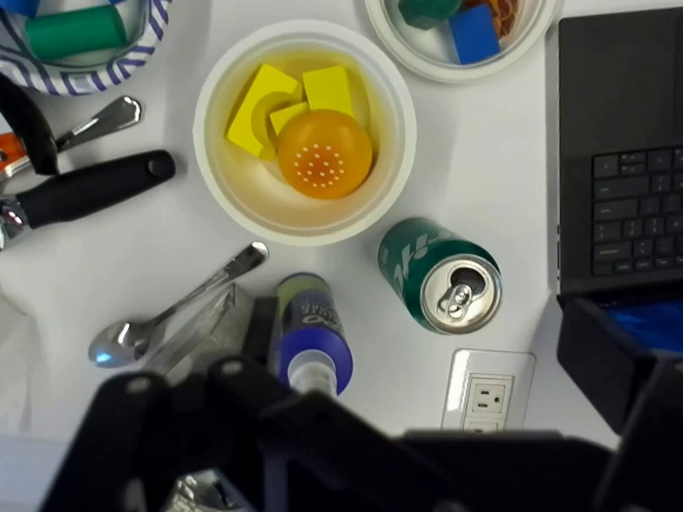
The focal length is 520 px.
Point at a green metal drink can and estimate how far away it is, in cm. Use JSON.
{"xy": [438, 269], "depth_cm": 33.2}
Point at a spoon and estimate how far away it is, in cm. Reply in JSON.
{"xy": [122, 343], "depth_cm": 43.5}
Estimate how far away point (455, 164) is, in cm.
43.7
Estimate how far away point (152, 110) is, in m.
0.41
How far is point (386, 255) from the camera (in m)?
0.41
